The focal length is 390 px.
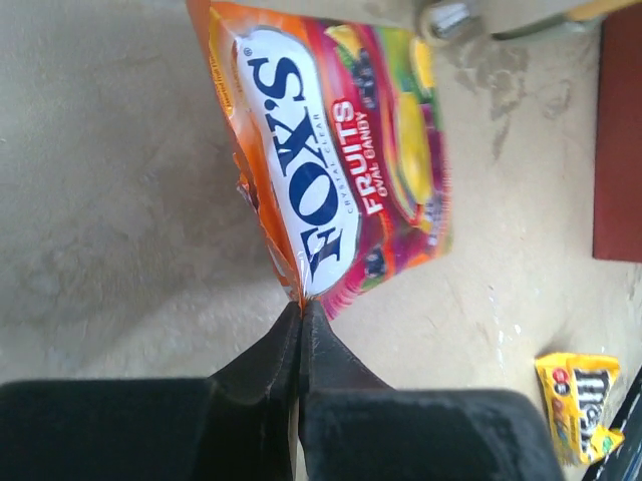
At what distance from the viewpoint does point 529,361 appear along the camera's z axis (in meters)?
0.336

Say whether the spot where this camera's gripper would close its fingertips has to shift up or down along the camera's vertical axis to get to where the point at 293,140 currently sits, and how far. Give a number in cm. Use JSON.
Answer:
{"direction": "up", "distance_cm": 6.0}

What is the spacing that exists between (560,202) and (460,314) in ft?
0.491

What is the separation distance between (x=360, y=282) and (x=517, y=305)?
215 millimetres

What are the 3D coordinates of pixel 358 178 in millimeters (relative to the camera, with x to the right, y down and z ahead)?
(13, -25, 151)

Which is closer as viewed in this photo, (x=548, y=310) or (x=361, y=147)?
(x=361, y=147)

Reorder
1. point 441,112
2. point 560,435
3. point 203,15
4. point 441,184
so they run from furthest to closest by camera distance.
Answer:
1. point 560,435
2. point 441,112
3. point 441,184
4. point 203,15

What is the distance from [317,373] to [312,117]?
9.3cm

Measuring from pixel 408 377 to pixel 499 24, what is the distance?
0.213 metres

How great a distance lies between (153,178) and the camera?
6.62 inches

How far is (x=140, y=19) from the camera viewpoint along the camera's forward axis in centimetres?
16.0

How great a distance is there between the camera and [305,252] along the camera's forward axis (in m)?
0.137

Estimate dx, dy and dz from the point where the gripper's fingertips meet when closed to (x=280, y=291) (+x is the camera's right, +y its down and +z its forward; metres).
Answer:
(-0.016, 0.000, 0.056)

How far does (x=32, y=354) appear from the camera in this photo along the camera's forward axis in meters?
0.151

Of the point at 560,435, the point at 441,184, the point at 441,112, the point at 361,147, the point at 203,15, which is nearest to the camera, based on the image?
the point at 203,15

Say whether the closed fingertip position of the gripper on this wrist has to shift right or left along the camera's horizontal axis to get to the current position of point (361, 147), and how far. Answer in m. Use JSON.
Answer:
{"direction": "right", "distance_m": 0.022}

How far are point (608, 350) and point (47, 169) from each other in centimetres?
51.2

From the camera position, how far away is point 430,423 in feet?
0.102

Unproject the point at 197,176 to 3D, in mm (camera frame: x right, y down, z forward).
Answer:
(-59, -31, 177)

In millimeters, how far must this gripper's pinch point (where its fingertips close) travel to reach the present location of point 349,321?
87

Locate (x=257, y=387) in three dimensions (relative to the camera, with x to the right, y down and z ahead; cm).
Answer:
(-1.2, 2.6, 7.0)

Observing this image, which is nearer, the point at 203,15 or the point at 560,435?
the point at 203,15

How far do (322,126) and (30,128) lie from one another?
10.9cm

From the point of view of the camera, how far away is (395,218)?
166 millimetres

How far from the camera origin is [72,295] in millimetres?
156

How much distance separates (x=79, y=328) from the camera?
15.8 cm

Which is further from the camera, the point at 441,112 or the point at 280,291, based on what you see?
the point at 441,112
